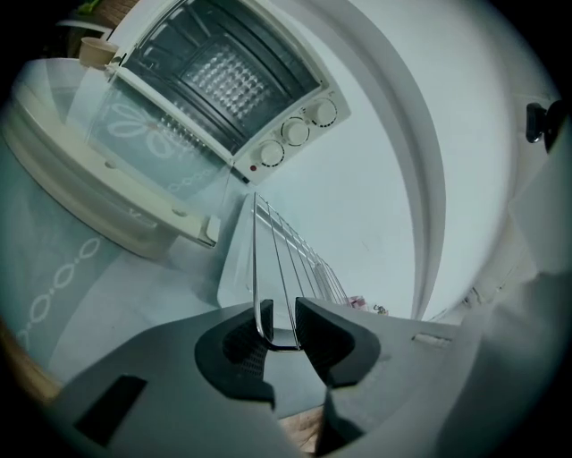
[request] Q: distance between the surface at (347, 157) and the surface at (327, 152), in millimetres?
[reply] approx. 96 millimetres
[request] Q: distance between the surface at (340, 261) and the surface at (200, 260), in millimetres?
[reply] approx. 901 millimetres
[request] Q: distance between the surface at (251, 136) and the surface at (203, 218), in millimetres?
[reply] approx. 213 millimetres
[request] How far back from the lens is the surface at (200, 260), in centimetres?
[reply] approx. 11.9 centimetres
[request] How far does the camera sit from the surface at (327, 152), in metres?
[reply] approx. 0.530 metres
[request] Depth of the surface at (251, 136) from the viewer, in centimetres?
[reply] approx. 21.9 centimetres
